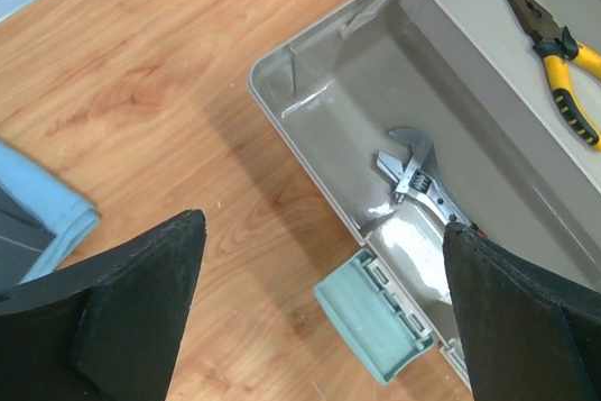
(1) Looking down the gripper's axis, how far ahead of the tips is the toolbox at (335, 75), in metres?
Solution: 0.292
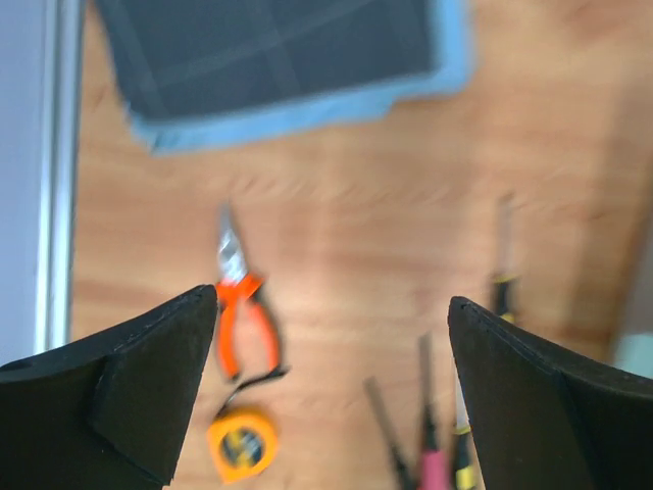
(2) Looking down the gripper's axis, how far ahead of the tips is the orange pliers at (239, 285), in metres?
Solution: 0.117
